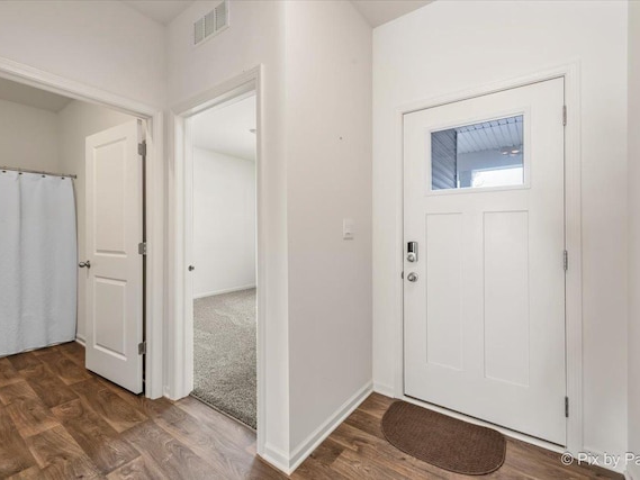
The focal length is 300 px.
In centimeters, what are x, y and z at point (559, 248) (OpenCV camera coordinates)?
(131, 5, 158)

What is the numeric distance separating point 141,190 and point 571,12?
2.88 metres

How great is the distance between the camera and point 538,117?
1643 mm

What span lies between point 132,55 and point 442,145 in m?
2.23

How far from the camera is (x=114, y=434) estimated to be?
185 cm

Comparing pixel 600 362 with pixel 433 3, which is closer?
pixel 600 362

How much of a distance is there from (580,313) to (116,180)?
3.24 m

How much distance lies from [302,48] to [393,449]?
2.27 m

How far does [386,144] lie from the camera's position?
2210mm

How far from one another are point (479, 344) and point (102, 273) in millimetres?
2914

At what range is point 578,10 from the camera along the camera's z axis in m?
1.51

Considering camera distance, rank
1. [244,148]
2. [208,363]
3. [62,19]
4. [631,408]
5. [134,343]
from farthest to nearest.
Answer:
[244,148], [208,363], [134,343], [62,19], [631,408]

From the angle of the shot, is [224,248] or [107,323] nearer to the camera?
[107,323]

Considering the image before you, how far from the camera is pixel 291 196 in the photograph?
1592 mm

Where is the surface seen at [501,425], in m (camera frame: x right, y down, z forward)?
(1.10, 1.12, 1.77)

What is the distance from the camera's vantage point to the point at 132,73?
7.00ft

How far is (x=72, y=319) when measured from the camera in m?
3.52

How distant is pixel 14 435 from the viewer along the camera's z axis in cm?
187

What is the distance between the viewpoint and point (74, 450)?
1724 millimetres

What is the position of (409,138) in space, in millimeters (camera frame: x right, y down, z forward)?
(638, -714, 2094)

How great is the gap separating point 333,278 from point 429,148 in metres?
1.09

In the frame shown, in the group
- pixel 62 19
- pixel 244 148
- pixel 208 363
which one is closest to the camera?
pixel 62 19

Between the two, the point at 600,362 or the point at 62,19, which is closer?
the point at 600,362
